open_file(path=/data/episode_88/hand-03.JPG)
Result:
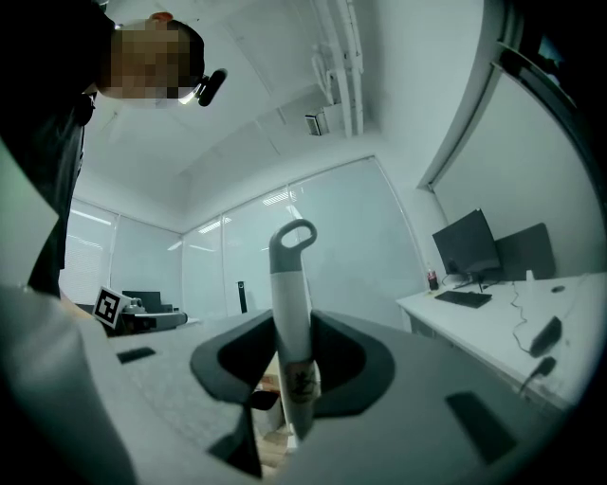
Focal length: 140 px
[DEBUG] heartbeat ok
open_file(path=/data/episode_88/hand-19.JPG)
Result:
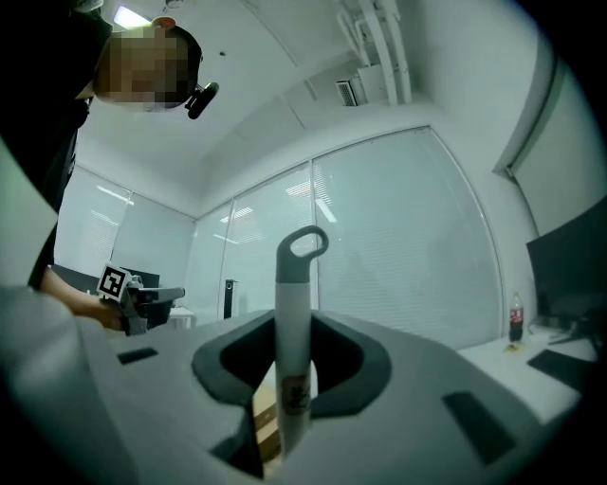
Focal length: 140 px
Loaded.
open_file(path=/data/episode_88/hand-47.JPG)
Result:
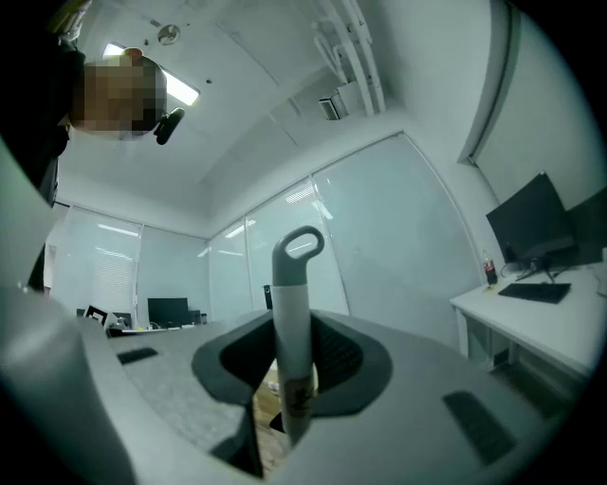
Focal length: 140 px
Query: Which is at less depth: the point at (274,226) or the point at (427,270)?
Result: point at (427,270)
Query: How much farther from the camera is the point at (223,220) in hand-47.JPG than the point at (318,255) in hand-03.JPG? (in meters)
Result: 0.82
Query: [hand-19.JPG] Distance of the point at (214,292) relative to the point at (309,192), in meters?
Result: 1.47
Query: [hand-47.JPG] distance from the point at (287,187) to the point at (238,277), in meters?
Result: 1.35
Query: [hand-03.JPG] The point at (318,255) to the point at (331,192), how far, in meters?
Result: 0.73
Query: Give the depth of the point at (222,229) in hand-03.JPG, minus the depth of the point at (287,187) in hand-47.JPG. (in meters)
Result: 0.26
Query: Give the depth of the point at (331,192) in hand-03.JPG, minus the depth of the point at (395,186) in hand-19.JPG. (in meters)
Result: 0.71
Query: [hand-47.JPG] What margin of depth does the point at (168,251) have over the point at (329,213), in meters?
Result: 0.42
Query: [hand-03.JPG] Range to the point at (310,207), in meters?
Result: 1.57
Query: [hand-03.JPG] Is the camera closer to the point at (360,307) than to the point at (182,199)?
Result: yes
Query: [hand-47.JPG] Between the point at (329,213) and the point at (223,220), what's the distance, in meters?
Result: 1.85
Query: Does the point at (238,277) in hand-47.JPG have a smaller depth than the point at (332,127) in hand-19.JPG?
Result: no
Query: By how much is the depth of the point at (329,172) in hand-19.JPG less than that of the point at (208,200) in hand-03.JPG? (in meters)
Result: 1.07
